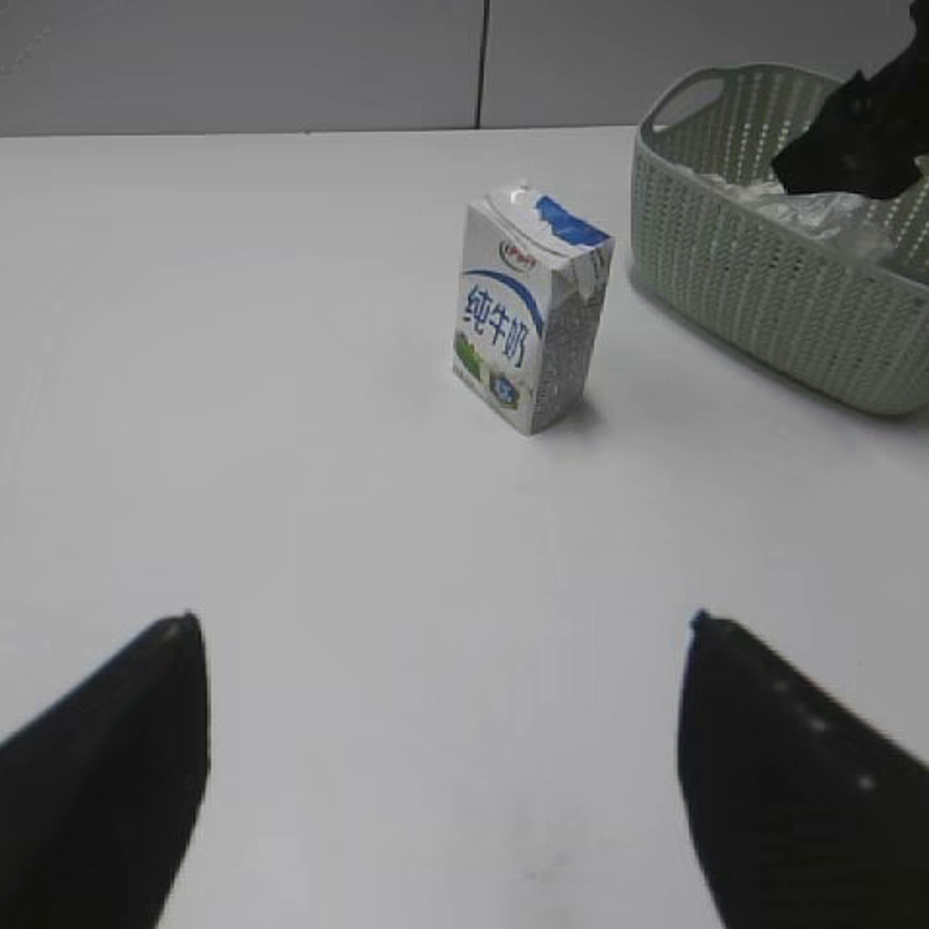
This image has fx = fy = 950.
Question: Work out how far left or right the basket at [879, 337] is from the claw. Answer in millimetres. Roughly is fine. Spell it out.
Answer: two hundred twelve millimetres right

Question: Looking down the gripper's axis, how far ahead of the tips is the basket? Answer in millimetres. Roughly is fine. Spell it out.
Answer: three hundred forty-seven millimetres

